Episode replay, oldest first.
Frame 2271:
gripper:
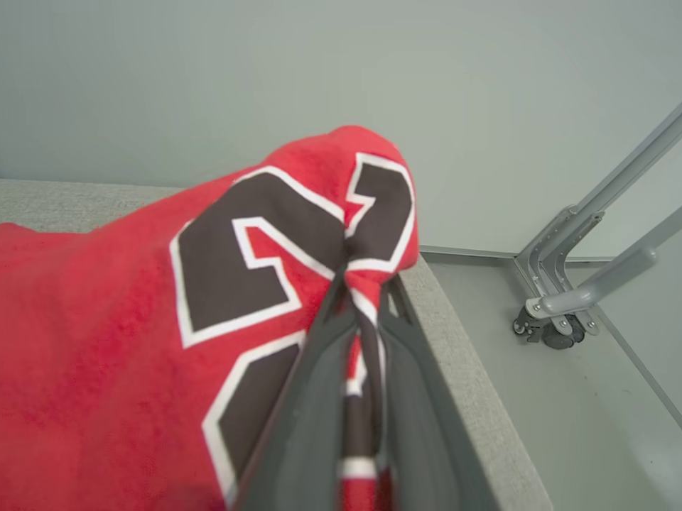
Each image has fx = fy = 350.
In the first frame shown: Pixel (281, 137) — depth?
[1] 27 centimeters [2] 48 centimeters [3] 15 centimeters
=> 2
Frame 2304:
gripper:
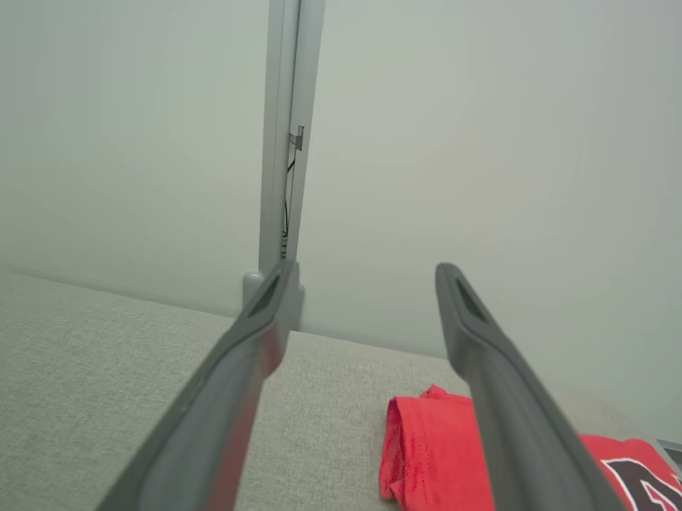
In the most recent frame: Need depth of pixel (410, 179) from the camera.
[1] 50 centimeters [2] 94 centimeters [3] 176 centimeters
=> 1
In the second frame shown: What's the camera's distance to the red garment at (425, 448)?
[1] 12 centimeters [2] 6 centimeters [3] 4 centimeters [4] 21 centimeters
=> 4
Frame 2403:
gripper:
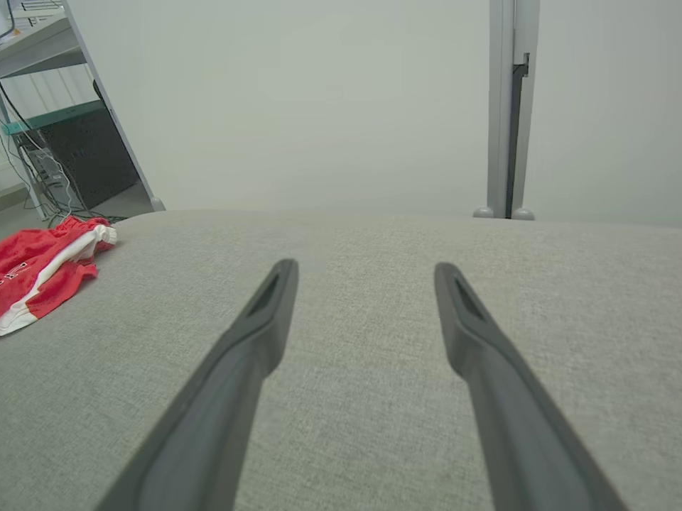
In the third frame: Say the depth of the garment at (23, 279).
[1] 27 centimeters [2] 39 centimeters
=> 2
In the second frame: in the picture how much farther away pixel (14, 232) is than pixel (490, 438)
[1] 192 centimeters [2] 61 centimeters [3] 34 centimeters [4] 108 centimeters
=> 2
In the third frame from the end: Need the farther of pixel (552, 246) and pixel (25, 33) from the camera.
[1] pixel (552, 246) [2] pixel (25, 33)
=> 1
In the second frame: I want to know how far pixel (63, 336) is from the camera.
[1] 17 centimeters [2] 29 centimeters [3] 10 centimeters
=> 2
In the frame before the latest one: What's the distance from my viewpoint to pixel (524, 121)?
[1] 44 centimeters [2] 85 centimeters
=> 1
